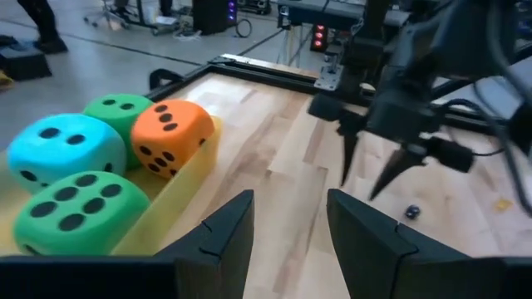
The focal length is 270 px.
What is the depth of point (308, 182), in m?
0.40
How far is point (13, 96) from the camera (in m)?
2.27
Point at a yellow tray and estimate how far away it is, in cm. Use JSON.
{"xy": [170, 194], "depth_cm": 28.4}
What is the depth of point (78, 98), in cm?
237.4
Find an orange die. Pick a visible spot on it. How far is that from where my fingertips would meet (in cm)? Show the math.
Where the fingertips would meet: pixel (293, 199), depth ≈ 11.0 cm
Orange die: pixel (172, 129), depth ≈ 31.8 cm
Forward = object depth − fingertip depth = 31.8 − 11.0 = 20.8 cm
Right of the fingertips ≈ -12.4 cm
Down from the fingertips ≈ -4.6 cm
Total distance = √(forward² + right² + down²) = √(20.8² + (-12.4)² + (-4.6)²) = 24.6 cm
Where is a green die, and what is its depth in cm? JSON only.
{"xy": [78, 217], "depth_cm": 20.8}
